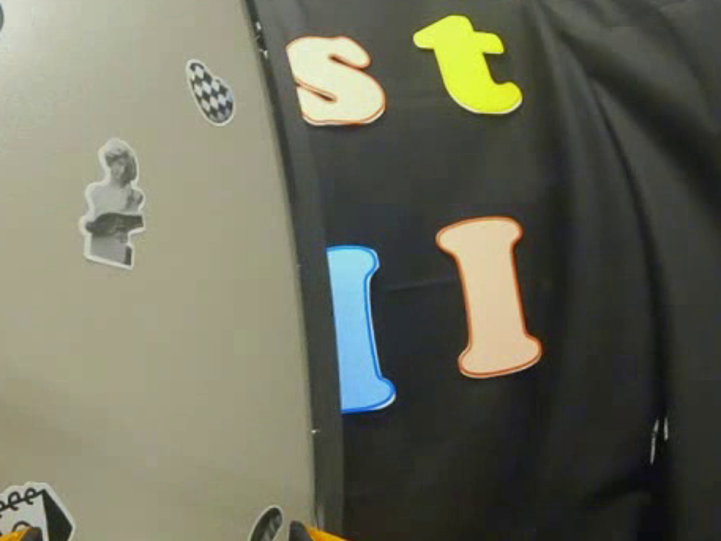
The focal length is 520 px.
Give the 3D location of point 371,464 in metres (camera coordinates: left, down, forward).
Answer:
(-0.039, 0.378, 0.834)

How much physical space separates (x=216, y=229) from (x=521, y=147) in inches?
33.49

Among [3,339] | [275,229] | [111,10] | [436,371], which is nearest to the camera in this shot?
[3,339]

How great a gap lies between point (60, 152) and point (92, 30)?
8.5cm

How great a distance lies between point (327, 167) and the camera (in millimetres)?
903

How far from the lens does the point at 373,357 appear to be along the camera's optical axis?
2.795 ft

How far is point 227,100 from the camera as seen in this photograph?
0.302 m

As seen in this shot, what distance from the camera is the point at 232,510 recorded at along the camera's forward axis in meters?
0.249

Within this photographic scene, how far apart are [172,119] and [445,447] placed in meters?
0.801

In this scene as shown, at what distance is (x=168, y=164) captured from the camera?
23.6 centimetres

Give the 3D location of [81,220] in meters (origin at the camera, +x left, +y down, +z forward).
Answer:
(0.109, -0.026, 0.178)

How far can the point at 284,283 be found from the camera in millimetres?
332

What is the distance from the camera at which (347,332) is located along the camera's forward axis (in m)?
0.848

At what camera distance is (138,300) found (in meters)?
0.203

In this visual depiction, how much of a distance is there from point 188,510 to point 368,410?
2.126 ft

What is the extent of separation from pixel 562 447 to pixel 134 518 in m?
0.904

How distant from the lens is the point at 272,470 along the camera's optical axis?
292 mm

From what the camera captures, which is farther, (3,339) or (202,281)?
(202,281)

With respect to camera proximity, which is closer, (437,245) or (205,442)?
(205,442)

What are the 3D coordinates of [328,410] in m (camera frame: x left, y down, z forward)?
(0.019, 0.113, 0.350)

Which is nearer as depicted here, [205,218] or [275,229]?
[205,218]

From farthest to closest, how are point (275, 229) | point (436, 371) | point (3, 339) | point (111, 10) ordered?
point (436, 371) > point (275, 229) > point (111, 10) > point (3, 339)

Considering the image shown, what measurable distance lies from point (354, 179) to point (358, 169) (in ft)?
0.078
